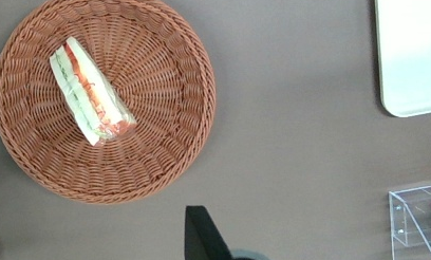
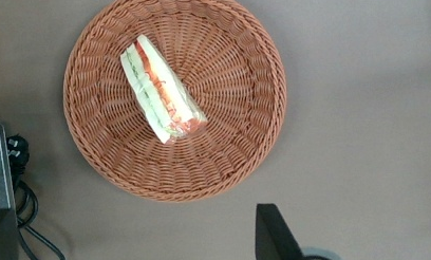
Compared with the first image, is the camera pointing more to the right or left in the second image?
left
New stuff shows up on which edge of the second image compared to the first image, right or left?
left
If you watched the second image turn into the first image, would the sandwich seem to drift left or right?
left
